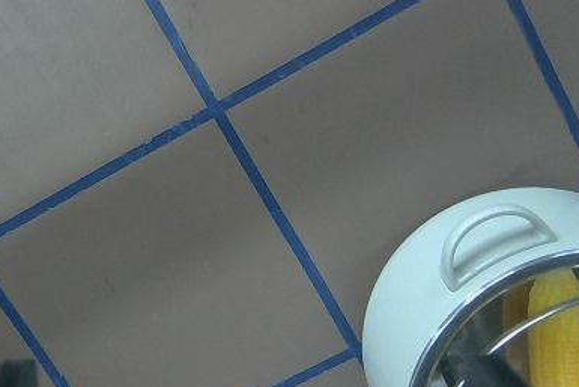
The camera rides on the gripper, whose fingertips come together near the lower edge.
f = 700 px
The lateral correction needed for the corn at (566, 365) is to the right.
